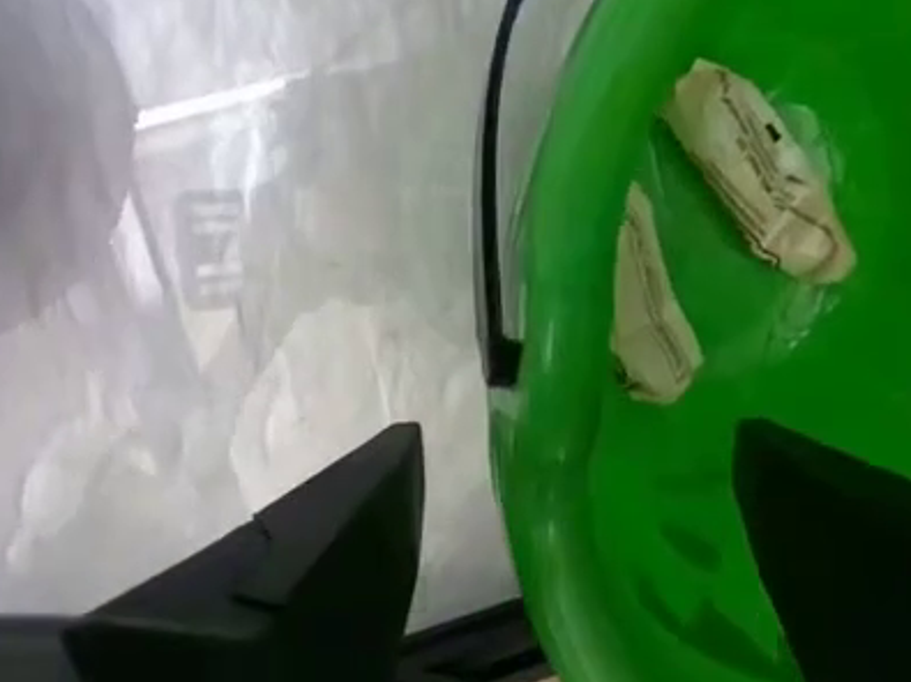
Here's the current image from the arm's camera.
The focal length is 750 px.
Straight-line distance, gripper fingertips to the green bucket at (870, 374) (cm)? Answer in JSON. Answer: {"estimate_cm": 12.3}
